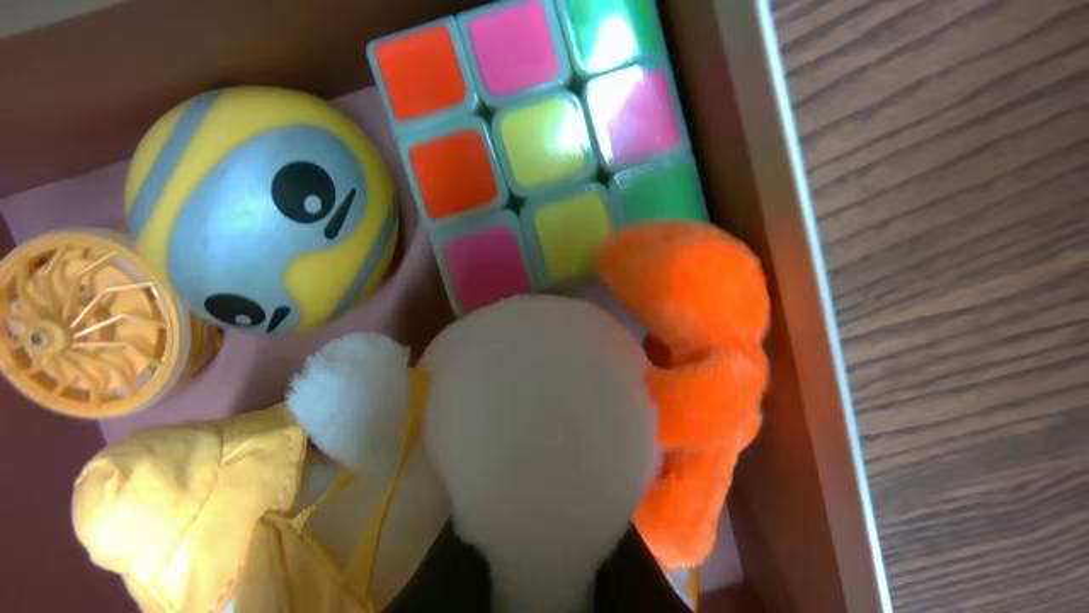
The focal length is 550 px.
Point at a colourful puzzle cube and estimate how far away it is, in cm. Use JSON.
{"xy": [410, 91], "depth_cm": 11.0}
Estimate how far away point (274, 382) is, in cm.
17.3
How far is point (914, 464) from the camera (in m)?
0.184
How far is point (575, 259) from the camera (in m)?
0.121
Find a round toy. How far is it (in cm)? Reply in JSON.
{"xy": [262, 211], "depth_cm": 11.5}
